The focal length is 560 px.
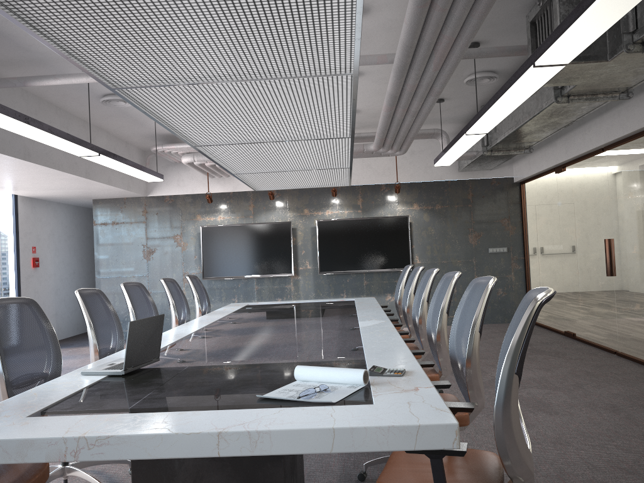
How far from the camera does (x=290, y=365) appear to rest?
298cm

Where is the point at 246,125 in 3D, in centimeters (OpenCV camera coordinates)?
(-56, -86, 412)

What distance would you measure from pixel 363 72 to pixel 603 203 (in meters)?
3.28

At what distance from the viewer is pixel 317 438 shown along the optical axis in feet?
6.13

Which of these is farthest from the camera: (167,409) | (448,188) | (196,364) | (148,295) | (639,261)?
(448,188)

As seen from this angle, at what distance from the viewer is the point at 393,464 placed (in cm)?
231

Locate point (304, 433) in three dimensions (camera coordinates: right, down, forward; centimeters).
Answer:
(-6, 64, 187)

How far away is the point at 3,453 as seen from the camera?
1913 millimetres

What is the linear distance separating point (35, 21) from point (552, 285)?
7.96m

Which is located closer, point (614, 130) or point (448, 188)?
point (614, 130)

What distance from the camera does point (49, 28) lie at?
2.30m

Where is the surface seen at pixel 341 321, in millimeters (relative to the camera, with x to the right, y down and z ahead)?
(172, 696, 4838)

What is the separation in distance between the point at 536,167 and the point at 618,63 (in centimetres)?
445

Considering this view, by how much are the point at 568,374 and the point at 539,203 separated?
3.88 metres

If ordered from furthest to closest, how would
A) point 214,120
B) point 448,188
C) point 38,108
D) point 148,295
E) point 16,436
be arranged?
point 448,188 → point 38,108 → point 148,295 → point 214,120 → point 16,436

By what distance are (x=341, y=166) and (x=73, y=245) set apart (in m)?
7.10

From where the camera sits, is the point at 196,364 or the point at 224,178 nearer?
the point at 196,364

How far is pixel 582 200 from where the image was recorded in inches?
287

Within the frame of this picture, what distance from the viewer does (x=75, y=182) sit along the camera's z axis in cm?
792

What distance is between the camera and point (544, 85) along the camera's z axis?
453 cm

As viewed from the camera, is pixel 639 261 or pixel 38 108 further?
pixel 38 108

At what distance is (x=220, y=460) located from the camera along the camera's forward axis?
88.7 inches

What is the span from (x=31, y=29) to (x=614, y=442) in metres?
4.06
